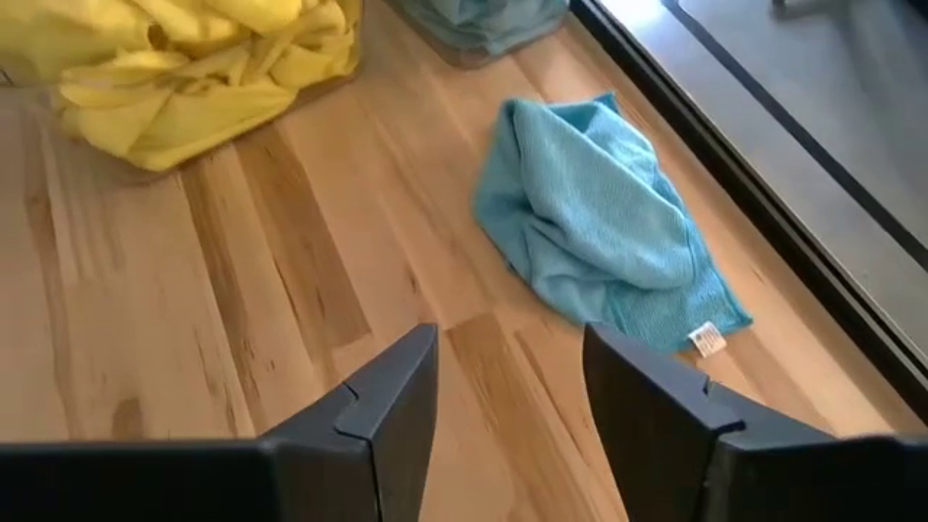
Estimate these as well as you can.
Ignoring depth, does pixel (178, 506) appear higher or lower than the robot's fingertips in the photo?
Lower.
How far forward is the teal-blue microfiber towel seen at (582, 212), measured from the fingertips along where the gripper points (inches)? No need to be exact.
Roughly 9 inches.
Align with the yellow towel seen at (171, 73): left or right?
Left.
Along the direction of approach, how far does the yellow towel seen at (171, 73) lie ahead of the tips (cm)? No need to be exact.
Roughly 23 centimetres.
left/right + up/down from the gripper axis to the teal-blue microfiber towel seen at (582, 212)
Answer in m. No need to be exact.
Right by 0.07 metres / down by 0.03 metres.
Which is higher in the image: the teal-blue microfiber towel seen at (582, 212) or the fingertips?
The teal-blue microfiber towel seen at (582, 212).
